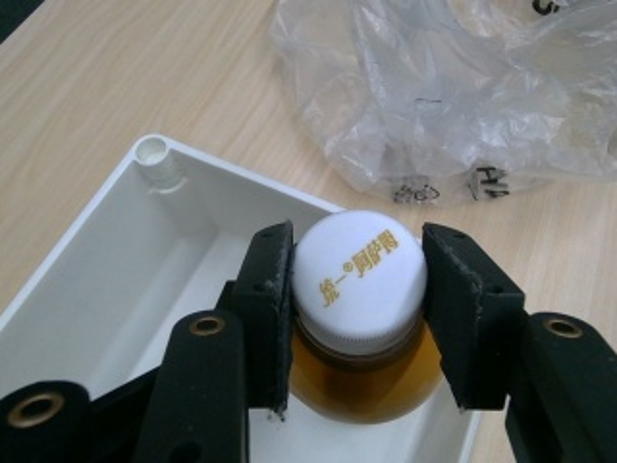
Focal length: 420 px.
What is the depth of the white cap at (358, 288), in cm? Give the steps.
Physical size ≈ 3.3 cm
Endpoints: (358, 211), (358, 354)
Size in the image = 354 − 211 = 143 px
Distance = focal length × physical size / size in the image = 420 × 3.3 / 143 = 9.7 cm
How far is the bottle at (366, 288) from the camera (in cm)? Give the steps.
Physical size ≈ 5.1 cm
Endpoints: (366, 211), (366, 421)
Size in the image = 421 − 211 = 210 px
Distance = focal length × physical size / size in the image = 420 × 5.1 / 210 = 10.2 cm
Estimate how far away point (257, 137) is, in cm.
31.0
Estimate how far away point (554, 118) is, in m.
0.221
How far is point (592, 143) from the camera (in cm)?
21.7
